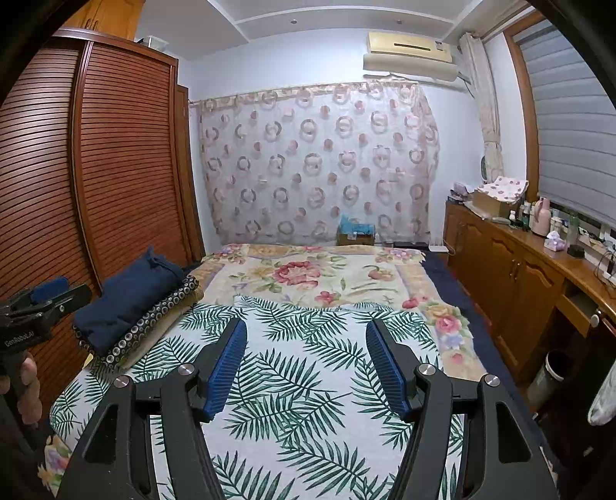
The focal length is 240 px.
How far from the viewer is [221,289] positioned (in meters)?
1.12

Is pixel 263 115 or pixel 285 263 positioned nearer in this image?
pixel 285 263

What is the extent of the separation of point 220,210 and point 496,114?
274.9 centimetres

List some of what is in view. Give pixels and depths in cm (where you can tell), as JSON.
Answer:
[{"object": "cluttered wooden cabinet", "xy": [511, 262], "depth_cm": 114.8}, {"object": "louvred wooden wardrobe", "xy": [96, 162]}, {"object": "palm-leaf sheet", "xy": [304, 388]}, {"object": "circle-patterned curtain", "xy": [315, 165], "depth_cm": 212.6}, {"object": "floral blanket", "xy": [308, 272], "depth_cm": 130.5}]

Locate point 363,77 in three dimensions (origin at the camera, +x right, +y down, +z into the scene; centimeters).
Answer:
(47.4, -164.0, 171.7)

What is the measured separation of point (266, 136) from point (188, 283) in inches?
75.77

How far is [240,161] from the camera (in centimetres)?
215.8

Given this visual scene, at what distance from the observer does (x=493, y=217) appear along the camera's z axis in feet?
4.65

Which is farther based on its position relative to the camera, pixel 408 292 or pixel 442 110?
pixel 442 110

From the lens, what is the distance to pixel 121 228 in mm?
889

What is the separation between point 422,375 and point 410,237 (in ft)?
7.66

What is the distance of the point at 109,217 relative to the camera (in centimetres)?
79.7

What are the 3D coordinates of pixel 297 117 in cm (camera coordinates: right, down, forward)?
(-9.8, -130.2, 195.7)

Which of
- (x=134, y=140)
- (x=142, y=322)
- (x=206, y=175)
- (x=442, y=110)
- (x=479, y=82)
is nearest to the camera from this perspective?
(x=142, y=322)

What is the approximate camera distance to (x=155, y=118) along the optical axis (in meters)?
0.99

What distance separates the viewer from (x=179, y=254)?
1371 millimetres

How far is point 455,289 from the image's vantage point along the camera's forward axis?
3.597 feet

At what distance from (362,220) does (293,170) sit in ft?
2.49
